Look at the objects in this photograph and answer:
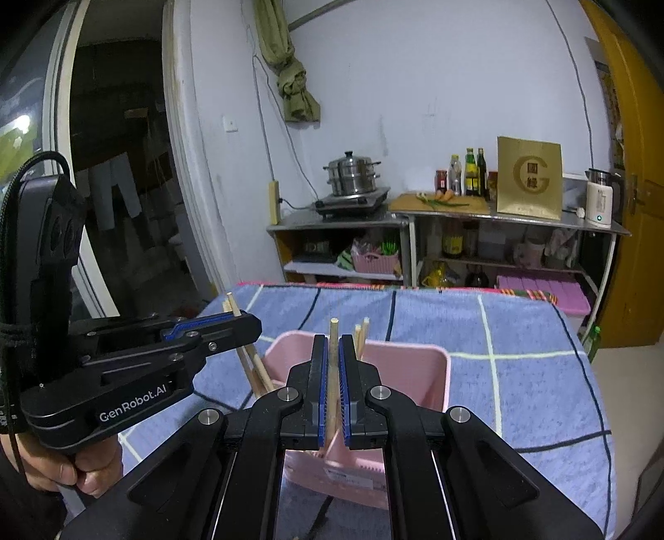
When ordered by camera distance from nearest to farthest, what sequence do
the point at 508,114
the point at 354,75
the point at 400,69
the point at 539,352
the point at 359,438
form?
the point at 359,438 < the point at 539,352 < the point at 508,114 < the point at 400,69 < the point at 354,75

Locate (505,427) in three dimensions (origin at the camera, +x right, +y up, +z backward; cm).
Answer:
(20.2, -17.1, -20.5)

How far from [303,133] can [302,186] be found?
14.81 inches

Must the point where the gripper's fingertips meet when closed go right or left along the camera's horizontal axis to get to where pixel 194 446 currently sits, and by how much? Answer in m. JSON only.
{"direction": "left", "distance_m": 0.039}

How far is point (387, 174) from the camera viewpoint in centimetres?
140.1

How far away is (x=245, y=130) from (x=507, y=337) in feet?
4.46

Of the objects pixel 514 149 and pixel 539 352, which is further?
pixel 514 149

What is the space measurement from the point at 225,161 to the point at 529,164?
1305mm

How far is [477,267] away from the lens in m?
1.30

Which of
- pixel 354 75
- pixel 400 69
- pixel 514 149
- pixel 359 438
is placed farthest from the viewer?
pixel 354 75

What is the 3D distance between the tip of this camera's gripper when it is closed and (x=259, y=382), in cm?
10.1

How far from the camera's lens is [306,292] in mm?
551

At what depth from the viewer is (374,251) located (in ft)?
3.89

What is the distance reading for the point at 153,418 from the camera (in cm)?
28.9

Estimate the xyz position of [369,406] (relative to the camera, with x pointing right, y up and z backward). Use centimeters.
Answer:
(1.3, -4.1, -7.5)

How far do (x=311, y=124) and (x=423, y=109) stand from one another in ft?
2.36

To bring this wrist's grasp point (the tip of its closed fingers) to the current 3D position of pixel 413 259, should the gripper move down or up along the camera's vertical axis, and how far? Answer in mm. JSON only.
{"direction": "up", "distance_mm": 123}

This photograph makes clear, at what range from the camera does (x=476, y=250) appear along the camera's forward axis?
123.4 centimetres

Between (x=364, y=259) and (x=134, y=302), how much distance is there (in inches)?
108.77

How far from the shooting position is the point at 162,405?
7.6cm

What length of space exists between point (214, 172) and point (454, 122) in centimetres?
125.9

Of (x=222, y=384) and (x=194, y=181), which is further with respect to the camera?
(x=194, y=181)

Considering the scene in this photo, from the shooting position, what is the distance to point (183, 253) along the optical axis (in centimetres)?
228.9

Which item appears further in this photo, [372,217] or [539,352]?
[372,217]

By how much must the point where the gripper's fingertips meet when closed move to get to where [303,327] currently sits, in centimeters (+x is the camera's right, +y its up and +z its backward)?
(-4.9, -5.3, -33.0)

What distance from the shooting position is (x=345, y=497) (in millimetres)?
183

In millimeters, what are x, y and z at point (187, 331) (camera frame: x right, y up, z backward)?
(-78, -29, -122)
